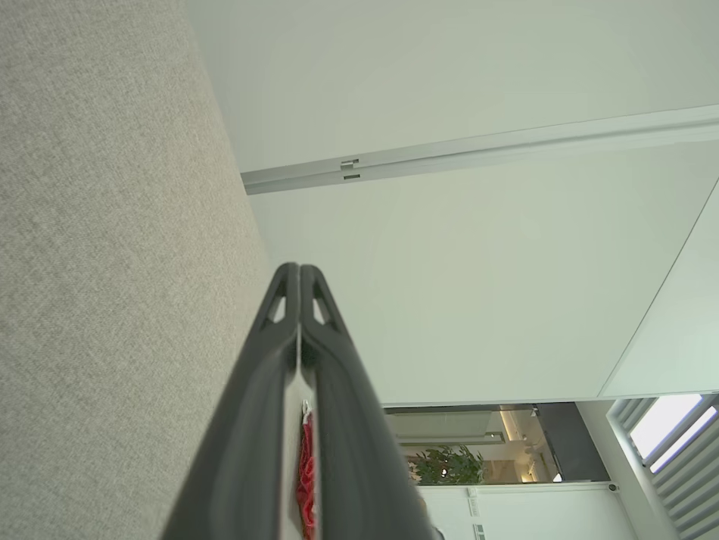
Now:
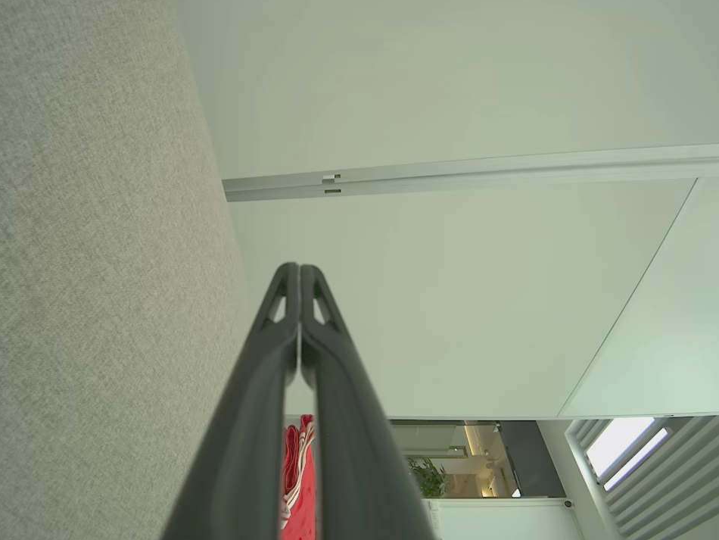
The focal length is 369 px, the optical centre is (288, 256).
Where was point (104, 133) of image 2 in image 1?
[119, 124]
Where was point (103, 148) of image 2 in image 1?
[119, 139]
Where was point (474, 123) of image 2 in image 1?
[496, 96]
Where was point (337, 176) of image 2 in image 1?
[355, 161]
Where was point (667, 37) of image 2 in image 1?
out of view
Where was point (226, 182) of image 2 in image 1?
[247, 174]
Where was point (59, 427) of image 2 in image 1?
[93, 410]
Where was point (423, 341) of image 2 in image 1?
[453, 325]
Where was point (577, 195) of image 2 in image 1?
[609, 163]
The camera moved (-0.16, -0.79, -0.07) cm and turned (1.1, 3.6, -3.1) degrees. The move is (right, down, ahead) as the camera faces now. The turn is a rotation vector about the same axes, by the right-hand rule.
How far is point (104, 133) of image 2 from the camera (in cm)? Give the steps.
Same point in image 1: (119, 124)
Lens distortion: small
With the camera's turn undone = (119, 124) rotated by (-1.1, -3.6, 3.1) degrees = (99, 118)
Parallax in y = 118 - 133 = -15 px
Pixels from centre = 118 - 256 = -138 px
Depth = (focal length × move down - pixels from centre × move ahead) / parallax = (369 × (-0.79) - (-138) × (-0.07)) / (-15) = (-291.51 - 9.66) / (-15) = -301.17 / (-15) = 20.1 cm
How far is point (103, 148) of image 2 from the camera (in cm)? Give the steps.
Same point in image 1: (119, 139)
Lens distortion: small
With the camera's turn undone = (119, 139) rotated by (-1.1, -3.6, 3.1) degrees = (98, 133)
Parallax in y = 133 - 148 = -15 px
Pixels from centre = 133 - 256 = -123 px
Depth = (focal length × move down - pixels from centre × move ahead) / parallax = (369 × (-0.79) - (-123) × (-0.07)) / (-15) = (-291.51 - 8.61) / (-15) = -300.12 / (-15) = 20.0 cm
